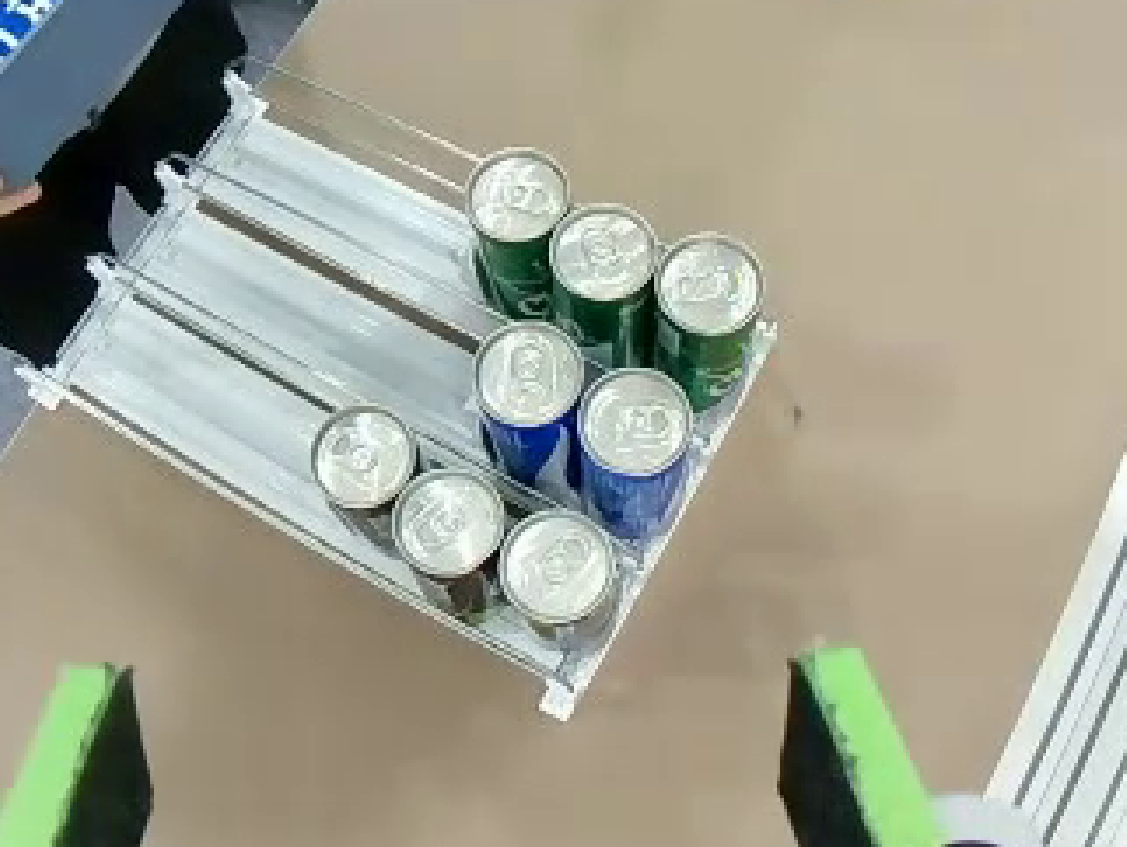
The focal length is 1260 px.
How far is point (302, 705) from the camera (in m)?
0.664
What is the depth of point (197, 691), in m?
0.673
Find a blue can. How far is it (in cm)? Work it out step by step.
Pixel: (638, 421)
Edges: (582, 455), (687, 455)
Size in the image = 687 - 582 = 105 px
Real size ≈ 4.7 cm
Depth = focal length · real size / size in the image = 1260 · 4.7 / 105 = 56.4 cm
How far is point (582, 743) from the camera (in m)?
0.639
